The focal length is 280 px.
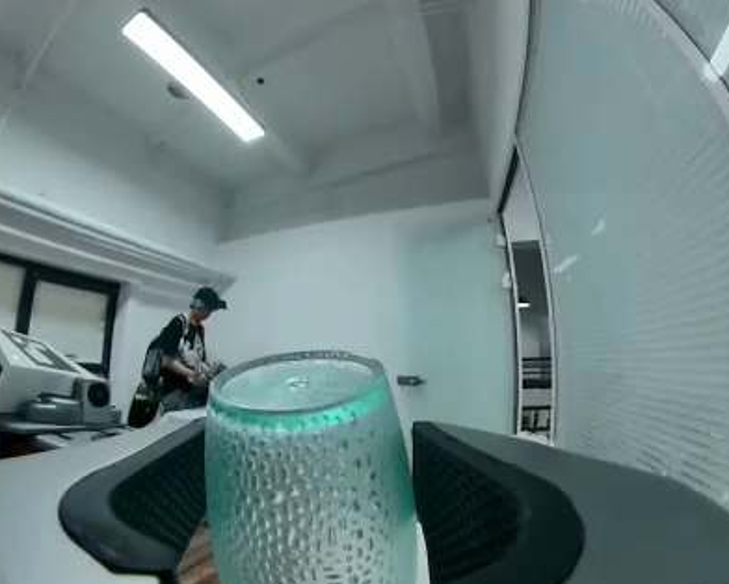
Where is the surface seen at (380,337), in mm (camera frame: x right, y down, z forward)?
(141, 394, 2448)

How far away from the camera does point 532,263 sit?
7.629 ft

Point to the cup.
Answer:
(311, 514)

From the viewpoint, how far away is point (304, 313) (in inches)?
106.25

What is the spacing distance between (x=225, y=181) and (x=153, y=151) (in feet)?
3.36

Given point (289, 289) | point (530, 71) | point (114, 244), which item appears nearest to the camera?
point (530, 71)

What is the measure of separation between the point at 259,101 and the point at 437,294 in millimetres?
2359

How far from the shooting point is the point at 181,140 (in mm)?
2372

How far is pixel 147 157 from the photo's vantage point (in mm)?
2223

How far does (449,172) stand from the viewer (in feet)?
8.29

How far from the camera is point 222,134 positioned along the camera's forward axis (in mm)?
2451

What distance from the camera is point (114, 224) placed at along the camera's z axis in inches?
77.00

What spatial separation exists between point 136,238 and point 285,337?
5.473 ft

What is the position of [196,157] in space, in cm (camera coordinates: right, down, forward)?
(-188.1, -157.0, 266.5)

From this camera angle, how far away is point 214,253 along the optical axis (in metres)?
3.20

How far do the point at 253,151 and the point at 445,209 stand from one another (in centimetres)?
214.7

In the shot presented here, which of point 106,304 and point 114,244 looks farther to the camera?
point 106,304

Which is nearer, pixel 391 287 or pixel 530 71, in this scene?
pixel 530 71
